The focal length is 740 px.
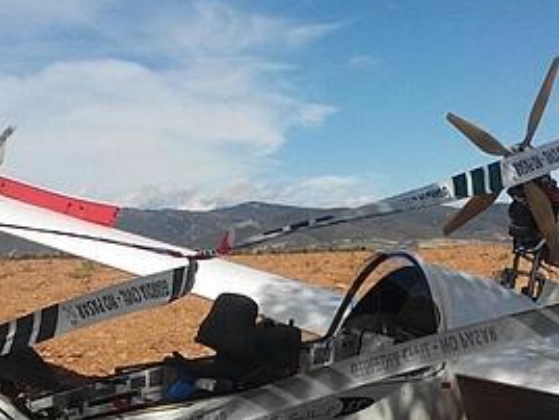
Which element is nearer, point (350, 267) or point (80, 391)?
point (80, 391)

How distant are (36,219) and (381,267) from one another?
5014 millimetres

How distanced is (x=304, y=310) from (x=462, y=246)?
2317 centimetres

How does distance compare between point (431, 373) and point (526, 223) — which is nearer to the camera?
point (431, 373)

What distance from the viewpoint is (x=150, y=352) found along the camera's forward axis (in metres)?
12.5

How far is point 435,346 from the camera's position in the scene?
565 centimetres

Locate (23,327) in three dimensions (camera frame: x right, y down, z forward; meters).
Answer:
(-1.71, 0.79, 4.88)

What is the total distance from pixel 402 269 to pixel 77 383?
3450 millimetres

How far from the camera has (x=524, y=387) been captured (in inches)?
228

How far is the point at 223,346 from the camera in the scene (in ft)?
18.4

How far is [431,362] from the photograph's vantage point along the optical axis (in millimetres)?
5746

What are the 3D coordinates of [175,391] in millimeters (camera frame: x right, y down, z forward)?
(-765, 1341, 5378)

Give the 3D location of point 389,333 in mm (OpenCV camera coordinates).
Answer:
(1075, 1212, 7178)

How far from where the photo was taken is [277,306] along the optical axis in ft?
32.0

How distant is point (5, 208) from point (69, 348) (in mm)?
3739

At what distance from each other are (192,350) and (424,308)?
6.47 meters

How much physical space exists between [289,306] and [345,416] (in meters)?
4.17

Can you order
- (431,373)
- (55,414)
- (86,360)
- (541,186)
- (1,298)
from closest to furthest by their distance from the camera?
(55,414)
(431,373)
(541,186)
(86,360)
(1,298)

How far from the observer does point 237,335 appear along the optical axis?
18.3 ft

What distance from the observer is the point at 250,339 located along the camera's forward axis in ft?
18.5

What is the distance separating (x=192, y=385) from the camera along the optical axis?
18.0 ft

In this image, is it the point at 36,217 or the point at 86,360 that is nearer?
the point at 36,217

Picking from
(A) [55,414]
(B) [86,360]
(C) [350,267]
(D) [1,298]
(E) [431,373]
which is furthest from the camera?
(C) [350,267]
